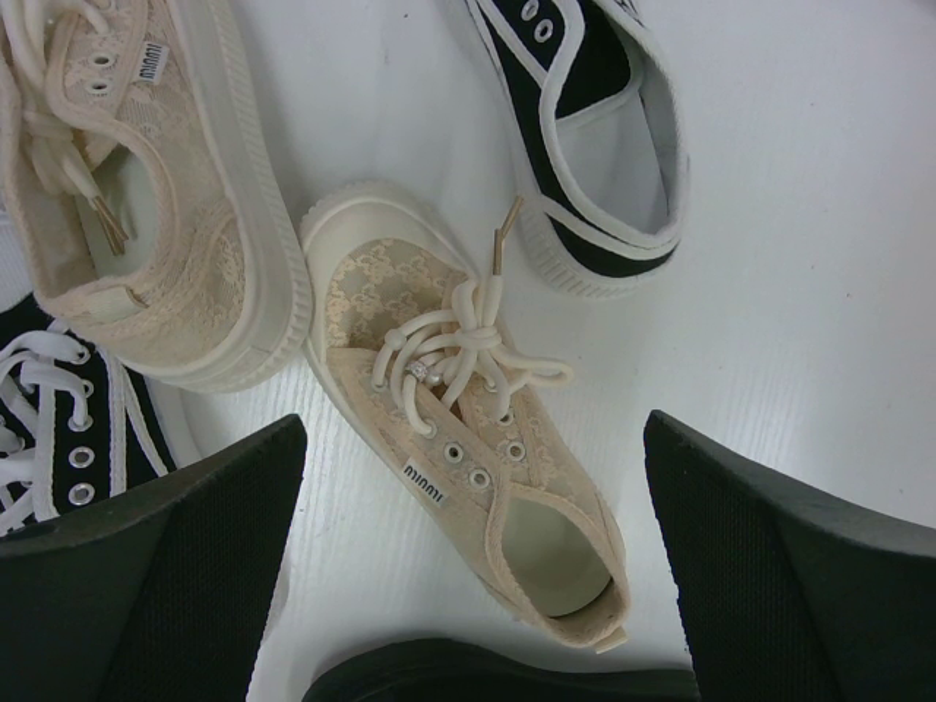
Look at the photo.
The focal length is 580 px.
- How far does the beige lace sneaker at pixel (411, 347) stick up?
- Its top is 79 mm up.
